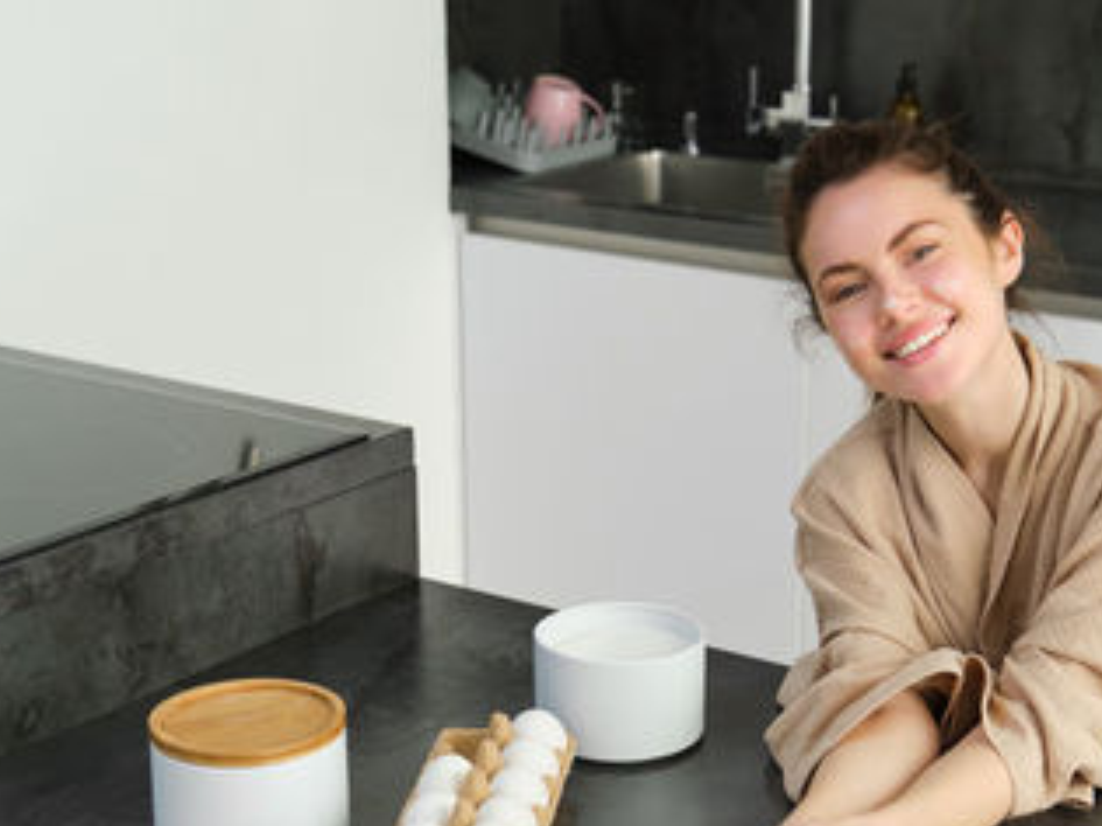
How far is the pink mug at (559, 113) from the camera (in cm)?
320.9
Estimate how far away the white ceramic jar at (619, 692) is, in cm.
139.6
